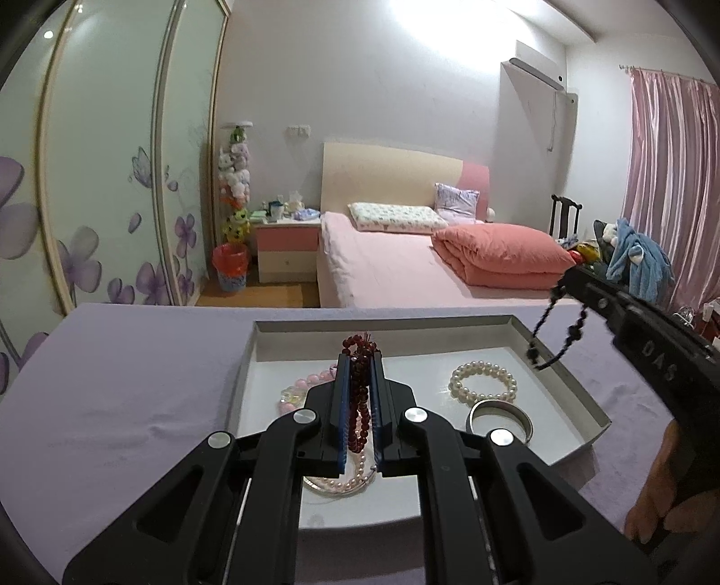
lens-to-matt white tray at <581, 405> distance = 20.5 cm
greater camera distance (point <284, 354>, point <308, 489>) = point <284, 354>
depth at point <243, 169> = 171.1 cm
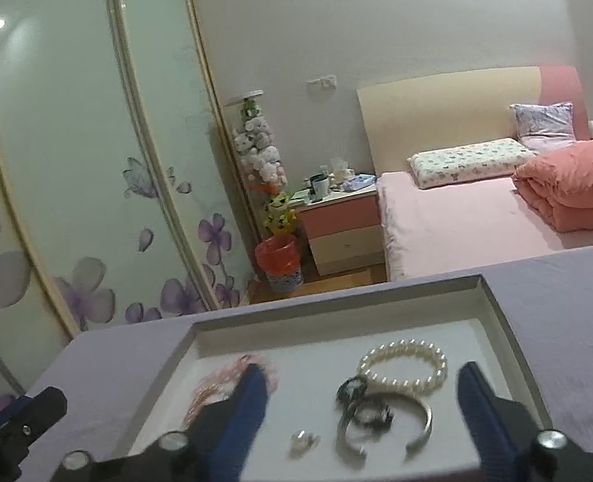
lens-to-white tray at <511, 345> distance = 22.9 cm
greater camera distance (point <201, 137>, point <462, 293>) = point <201, 137>
depth at point <74, 256> = 102.7 cm
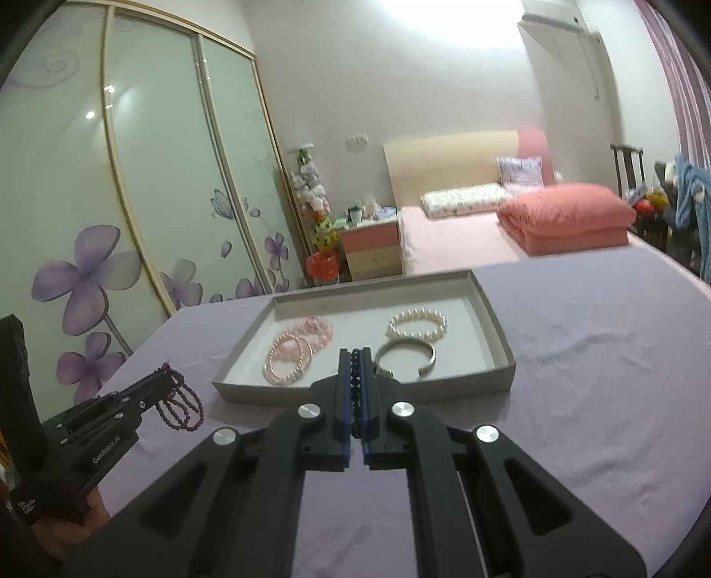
lens-to-point <306, 522> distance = 15.2 cm
greater camera distance (point <339, 189>, point <318, 359>) = point <339, 189>
depth at point <285, 204> = 218.2 cm
